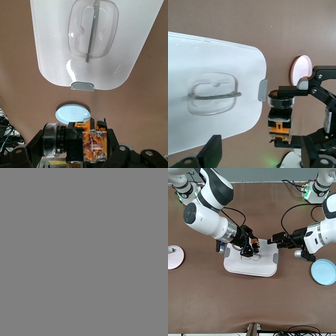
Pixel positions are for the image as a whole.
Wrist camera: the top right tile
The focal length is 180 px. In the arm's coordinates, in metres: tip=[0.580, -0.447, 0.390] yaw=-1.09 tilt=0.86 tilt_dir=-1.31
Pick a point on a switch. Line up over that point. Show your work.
Switch: pixel (279, 119)
Where the gripper would land: (168, 96)
Error right in the picture ≈ 0.048 m
Error up in the picture ≈ 0.005 m (measured in the arm's xy plane; from this camera angle, the point appears below the landing spot)
Picture right, in the arm's axes = (cos(yaw), sin(yaw)) = (cos(-1.09), sin(-1.09)) = (0.462, -0.887)
Picture up, in the arm's axes = (-sin(yaw), cos(yaw)) = (0.887, 0.462)
Move = error right × picture right + error up × picture up = 0.048 × (0.462, -0.887) + 0.005 × (0.887, 0.462) = (0.027, -0.040) m
Goal = tip + move = (0.580, -0.447) + (0.027, -0.040) = (0.607, -0.487) m
Distance to move = √(0.027² + (-0.040)²) = 0.048 m
Lined up to begin with (within 0.02 m)? 0.048 ≥ 0.02, so no
